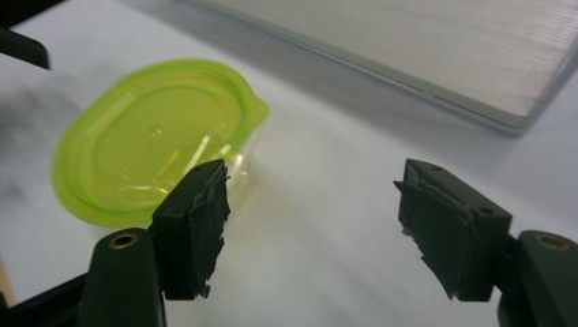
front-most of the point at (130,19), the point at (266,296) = point at (266,296)
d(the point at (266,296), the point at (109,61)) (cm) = 29.2
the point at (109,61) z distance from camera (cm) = 30.7
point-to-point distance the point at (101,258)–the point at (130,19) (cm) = 37.8
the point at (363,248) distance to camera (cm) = 15.9
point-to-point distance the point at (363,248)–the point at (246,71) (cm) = 17.9
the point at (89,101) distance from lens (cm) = 27.7
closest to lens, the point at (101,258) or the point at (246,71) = point at (101,258)
